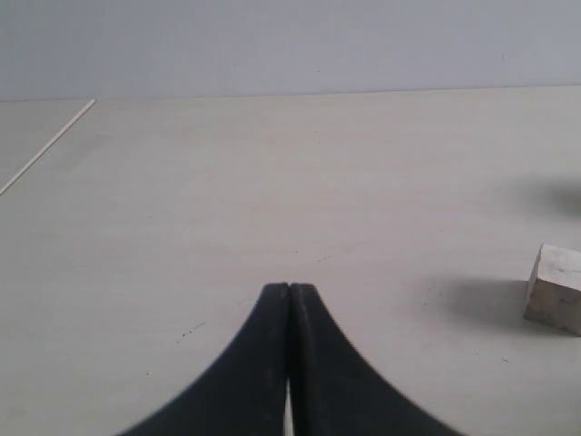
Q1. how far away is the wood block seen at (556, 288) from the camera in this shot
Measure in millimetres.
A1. ~296 millimetres

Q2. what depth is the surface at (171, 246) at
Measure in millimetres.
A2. ~407 millimetres

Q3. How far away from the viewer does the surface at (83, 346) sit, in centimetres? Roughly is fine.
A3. ~33 centimetres

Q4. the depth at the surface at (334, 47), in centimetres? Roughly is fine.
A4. ~62 centimetres

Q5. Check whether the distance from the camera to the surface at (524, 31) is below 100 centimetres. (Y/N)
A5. Y

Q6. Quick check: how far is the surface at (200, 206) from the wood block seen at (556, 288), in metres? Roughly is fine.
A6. ~0.31 metres

